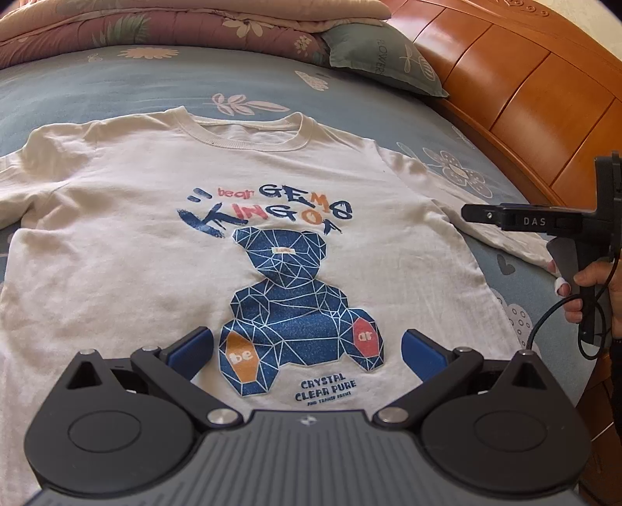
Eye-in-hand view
Does this frame include the white long-sleeved T-shirt? Answer yes or no.
yes

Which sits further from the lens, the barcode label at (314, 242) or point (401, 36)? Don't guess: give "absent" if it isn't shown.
absent

Could you tell me how far apart point (506, 70) and point (326, 18) really are? (in centimetres) Round it.
59

